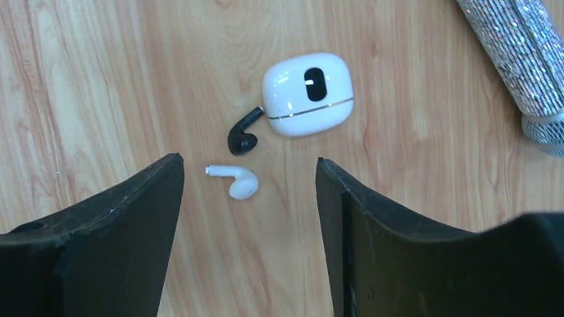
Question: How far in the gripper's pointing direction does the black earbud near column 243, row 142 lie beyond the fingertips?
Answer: approximately 3.9 cm

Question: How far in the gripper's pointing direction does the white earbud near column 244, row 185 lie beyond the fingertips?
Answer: approximately 2.2 cm

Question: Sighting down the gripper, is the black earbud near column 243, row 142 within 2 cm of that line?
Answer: no

